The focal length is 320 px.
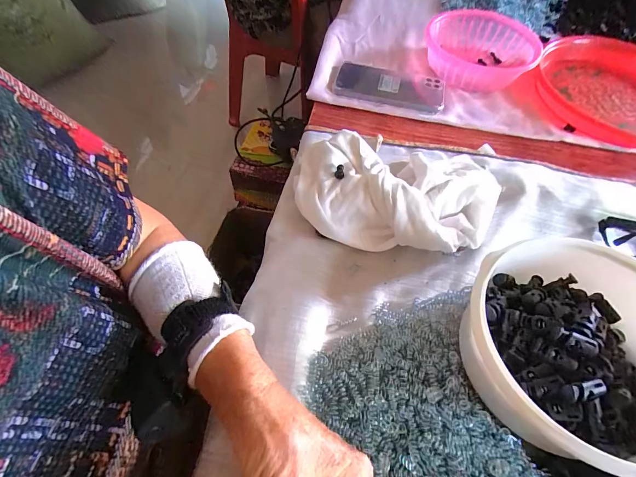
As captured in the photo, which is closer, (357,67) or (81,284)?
(81,284)

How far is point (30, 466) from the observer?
0.657 ft

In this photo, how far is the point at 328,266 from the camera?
1.116 feet

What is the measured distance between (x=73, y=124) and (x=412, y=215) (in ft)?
0.944

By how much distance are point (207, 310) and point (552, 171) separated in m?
0.442

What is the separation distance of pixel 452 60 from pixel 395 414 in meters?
0.512

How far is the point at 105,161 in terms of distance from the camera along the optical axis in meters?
0.270

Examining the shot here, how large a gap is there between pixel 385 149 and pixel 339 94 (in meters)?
0.145

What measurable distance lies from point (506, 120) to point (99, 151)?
52.1 centimetres

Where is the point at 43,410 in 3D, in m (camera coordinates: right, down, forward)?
(-0.174, 0.109, 0.205)

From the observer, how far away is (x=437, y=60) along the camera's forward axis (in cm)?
52.8

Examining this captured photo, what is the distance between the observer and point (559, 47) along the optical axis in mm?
584

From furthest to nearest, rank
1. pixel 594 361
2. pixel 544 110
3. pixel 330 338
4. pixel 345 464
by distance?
pixel 544 110 > pixel 330 338 > pixel 594 361 > pixel 345 464

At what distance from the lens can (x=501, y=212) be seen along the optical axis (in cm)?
37.6

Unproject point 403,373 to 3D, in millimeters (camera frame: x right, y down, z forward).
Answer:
(72, 113, 271)

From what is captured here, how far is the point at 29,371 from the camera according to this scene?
192mm

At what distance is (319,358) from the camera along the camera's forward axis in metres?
0.285

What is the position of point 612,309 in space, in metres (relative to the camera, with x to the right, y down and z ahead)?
(0.257, 0.062, 0.282)

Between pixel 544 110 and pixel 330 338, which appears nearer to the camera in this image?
pixel 330 338

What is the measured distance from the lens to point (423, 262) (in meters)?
0.347

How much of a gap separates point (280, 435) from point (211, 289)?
120 millimetres

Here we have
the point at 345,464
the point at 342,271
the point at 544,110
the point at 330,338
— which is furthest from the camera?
the point at 544,110

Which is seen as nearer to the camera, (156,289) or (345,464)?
(345,464)
